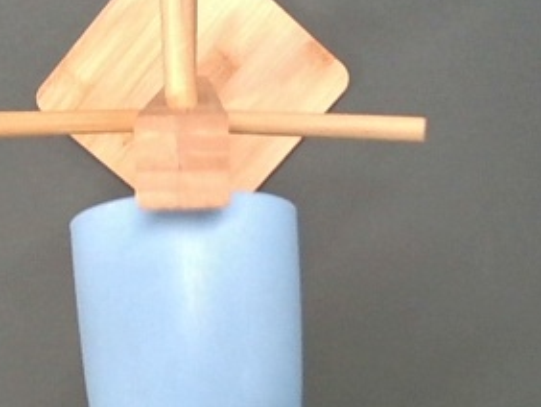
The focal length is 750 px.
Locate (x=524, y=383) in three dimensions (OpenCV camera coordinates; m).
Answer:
(0.195, 0.139, 0.592)

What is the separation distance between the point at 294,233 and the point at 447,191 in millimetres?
330

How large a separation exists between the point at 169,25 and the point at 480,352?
45.2 cm

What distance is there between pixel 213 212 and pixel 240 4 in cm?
31.5

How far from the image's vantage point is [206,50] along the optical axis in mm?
507

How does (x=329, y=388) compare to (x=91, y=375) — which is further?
(x=329, y=388)

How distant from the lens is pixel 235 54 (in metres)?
0.51

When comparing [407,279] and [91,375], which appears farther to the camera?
[407,279]

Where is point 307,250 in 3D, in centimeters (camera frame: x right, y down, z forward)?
(2.6, 3.5, 55.4)

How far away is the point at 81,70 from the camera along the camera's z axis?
0.50 m

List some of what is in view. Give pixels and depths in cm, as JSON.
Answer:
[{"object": "cup", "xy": [188, 373], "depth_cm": 21.7}]

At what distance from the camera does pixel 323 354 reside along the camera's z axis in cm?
57.1

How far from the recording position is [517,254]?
0.57m

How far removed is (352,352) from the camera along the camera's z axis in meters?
0.57

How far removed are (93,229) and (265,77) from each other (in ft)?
1.01

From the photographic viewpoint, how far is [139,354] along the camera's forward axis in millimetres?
220

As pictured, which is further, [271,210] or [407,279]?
[407,279]

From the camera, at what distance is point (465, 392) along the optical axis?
1.933 ft
